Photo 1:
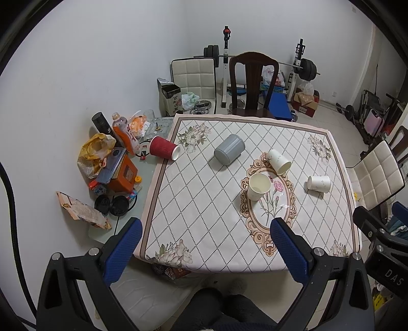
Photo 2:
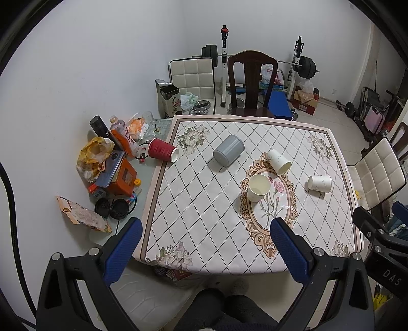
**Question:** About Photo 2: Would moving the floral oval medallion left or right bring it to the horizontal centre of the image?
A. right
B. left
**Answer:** B

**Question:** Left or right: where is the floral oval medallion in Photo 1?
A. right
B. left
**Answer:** A

